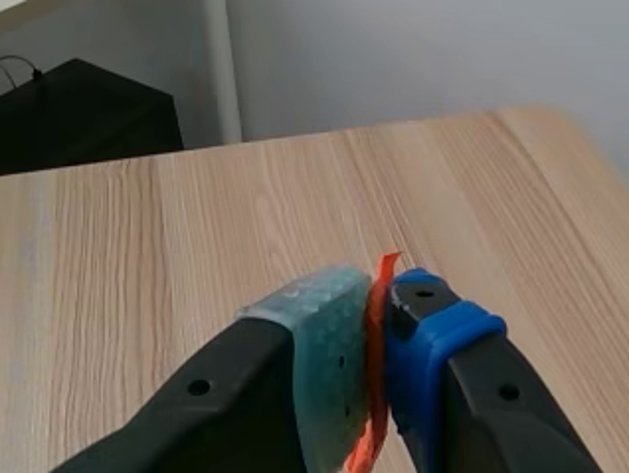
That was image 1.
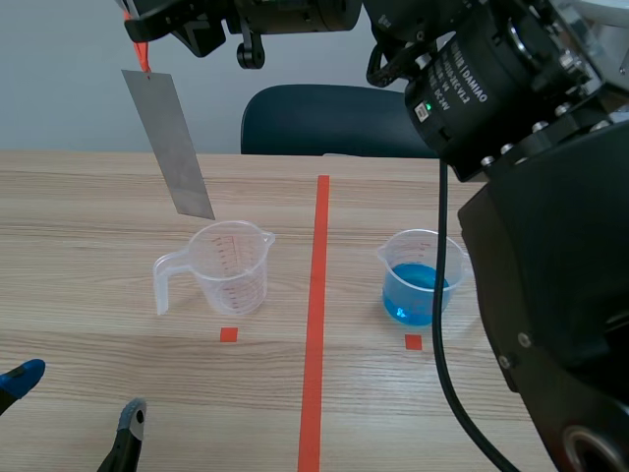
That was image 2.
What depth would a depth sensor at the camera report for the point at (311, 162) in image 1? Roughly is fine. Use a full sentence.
The distance from the camera to the point at (311, 162) in image 1 is 694 millimetres.
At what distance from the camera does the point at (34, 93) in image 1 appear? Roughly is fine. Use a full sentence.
The point at (34, 93) in image 1 sits 1249 millimetres from the camera.
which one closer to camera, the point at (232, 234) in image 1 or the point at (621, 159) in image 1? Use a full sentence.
Of the point at (232, 234) in image 1 and the point at (621, 159) in image 1, the shallower in depth is the point at (232, 234) in image 1.
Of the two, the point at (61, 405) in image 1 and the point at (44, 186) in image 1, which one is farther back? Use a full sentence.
Of the point at (61, 405) in image 1 and the point at (44, 186) in image 1, the camera is farther from the point at (44, 186) in image 1.
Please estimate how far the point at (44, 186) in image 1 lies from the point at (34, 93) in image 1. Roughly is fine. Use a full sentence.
The 3D distance between the point at (44, 186) in image 1 and the point at (34, 93) in image 1 comes to 625 millimetres.
